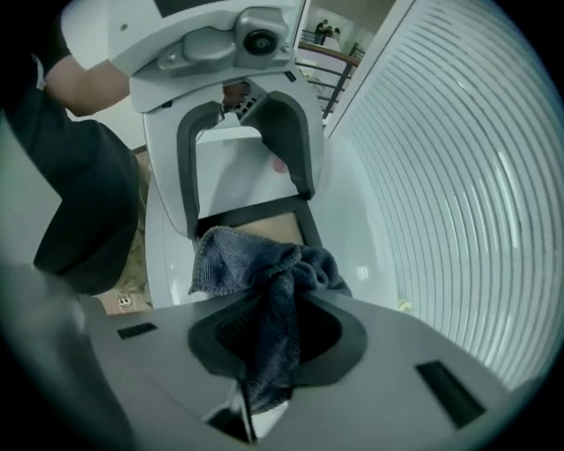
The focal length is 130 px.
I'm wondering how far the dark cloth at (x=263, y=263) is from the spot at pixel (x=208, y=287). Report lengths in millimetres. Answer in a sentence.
Going straight from the spot at pixel (x=208, y=287) to the dark cloth at (x=263, y=263) covers 56 mm.

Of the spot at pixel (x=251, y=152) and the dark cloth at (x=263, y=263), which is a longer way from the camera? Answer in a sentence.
As for the spot at pixel (x=251, y=152) and the dark cloth at (x=263, y=263), the farther away is the spot at pixel (x=251, y=152).

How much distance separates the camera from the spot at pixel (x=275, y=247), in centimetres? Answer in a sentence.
The range from the camera to the spot at pixel (x=275, y=247) is 11.2 cm.

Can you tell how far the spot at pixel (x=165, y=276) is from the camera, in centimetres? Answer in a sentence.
The depth of the spot at pixel (x=165, y=276) is 9.9 cm.

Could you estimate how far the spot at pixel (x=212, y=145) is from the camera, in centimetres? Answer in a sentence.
The depth of the spot at pixel (x=212, y=145) is 14.0 cm.

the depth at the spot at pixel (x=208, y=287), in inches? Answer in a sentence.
The distance from the camera to the spot at pixel (x=208, y=287) is 4.0 in.

